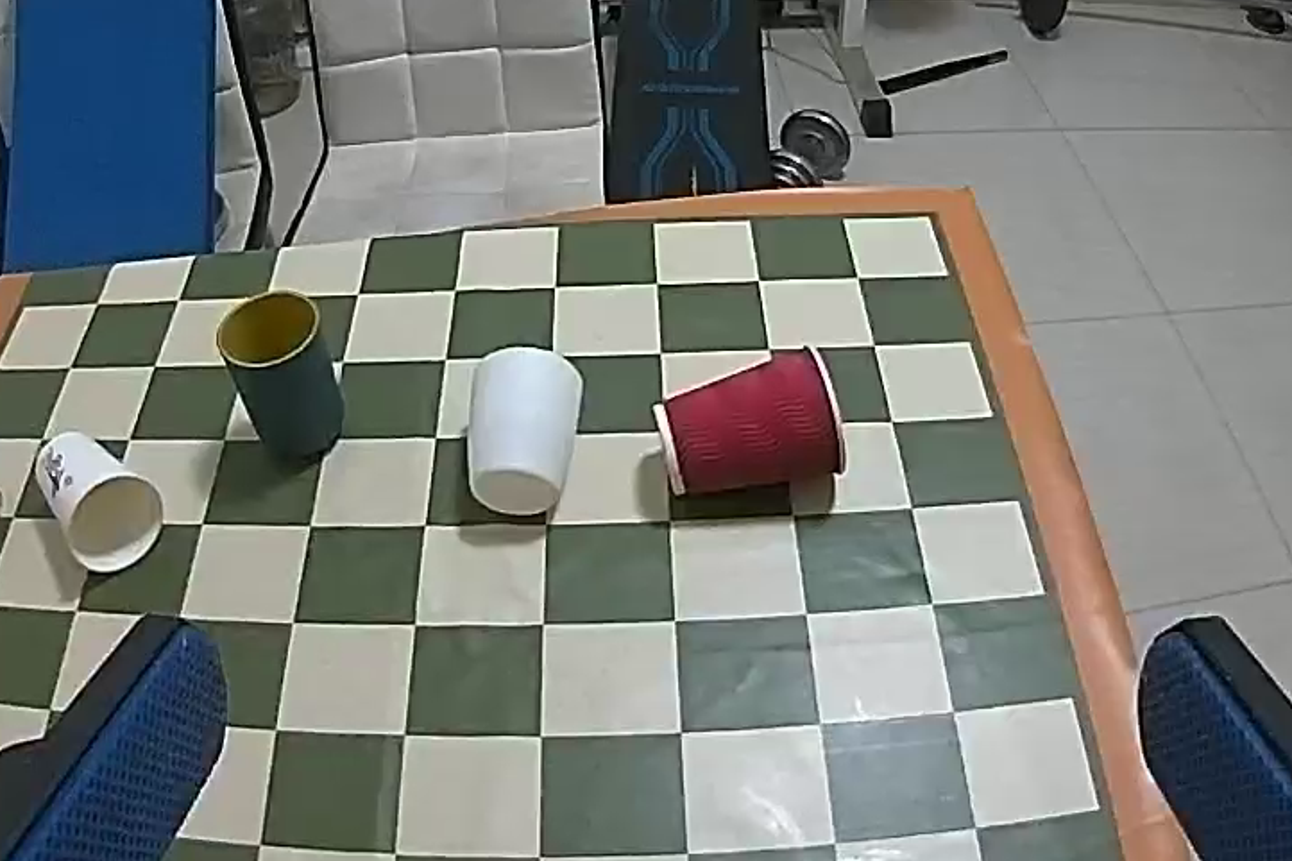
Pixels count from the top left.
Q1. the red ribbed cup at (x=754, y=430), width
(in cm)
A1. roughly 7.3 cm

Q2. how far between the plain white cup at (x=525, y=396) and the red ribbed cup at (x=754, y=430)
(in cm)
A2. roughly 14.8 cm

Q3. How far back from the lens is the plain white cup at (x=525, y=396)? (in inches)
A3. roughly 27.7 in

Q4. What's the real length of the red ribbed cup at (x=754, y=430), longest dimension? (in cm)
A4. roughly 11.1 cm

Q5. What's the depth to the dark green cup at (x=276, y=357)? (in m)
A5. roughly 0.732 m

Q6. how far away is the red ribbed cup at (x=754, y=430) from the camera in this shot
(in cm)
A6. roughly 68.6 cm

